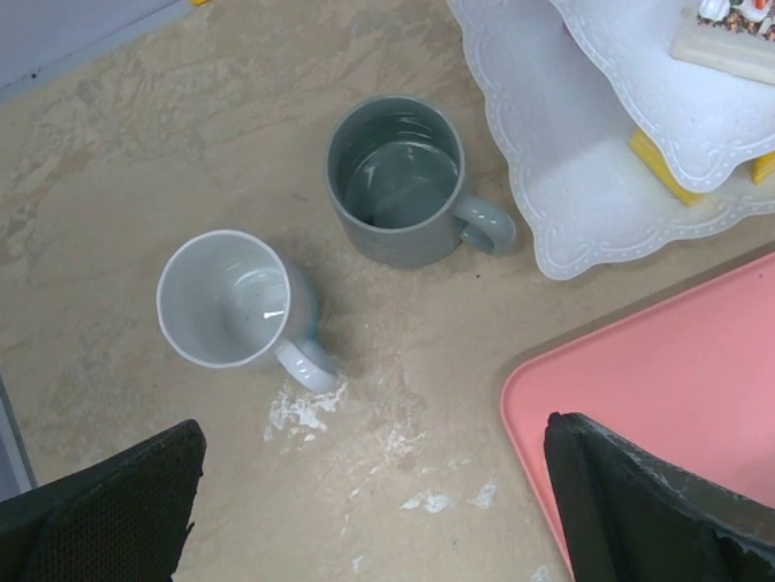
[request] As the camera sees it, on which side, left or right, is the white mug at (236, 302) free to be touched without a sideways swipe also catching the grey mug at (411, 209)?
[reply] left
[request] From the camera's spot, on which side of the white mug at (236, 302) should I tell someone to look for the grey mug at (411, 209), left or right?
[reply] right
